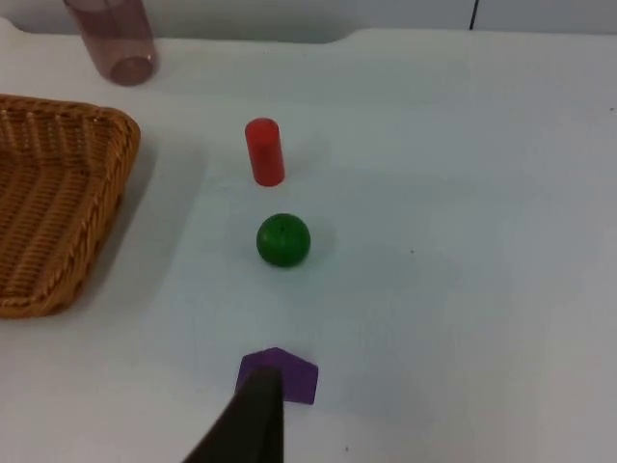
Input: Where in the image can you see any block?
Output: (293, 373)
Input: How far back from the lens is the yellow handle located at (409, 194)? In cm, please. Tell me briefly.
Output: The camera can't see the yellow handle from here.
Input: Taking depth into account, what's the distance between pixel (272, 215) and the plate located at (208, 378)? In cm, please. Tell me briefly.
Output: I don't see the plate anywhere in the frame.
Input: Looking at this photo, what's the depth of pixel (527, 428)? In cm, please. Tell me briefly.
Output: Estimated at 41.0 cm.
